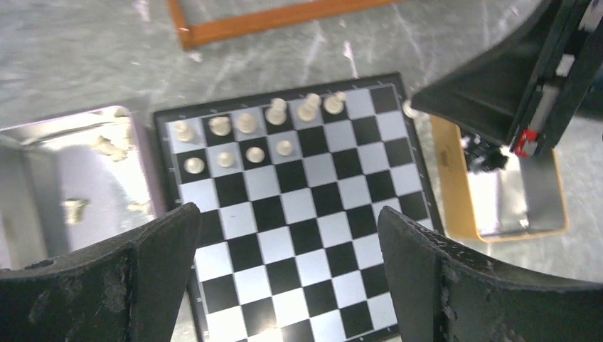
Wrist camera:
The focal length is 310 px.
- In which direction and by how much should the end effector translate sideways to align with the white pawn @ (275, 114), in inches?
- Left: 0.8 in
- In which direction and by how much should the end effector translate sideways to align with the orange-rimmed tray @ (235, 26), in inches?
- Left: 2.6 in
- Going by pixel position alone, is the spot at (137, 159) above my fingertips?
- Yes
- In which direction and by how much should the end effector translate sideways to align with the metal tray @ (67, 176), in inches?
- Left: 8.8 in
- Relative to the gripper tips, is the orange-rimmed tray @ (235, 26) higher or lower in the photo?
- Higher
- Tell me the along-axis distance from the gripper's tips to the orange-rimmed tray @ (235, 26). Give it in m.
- 0.246 m
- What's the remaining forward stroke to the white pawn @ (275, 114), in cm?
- 16.3 cm
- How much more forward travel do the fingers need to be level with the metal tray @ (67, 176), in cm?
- 10.3 cm
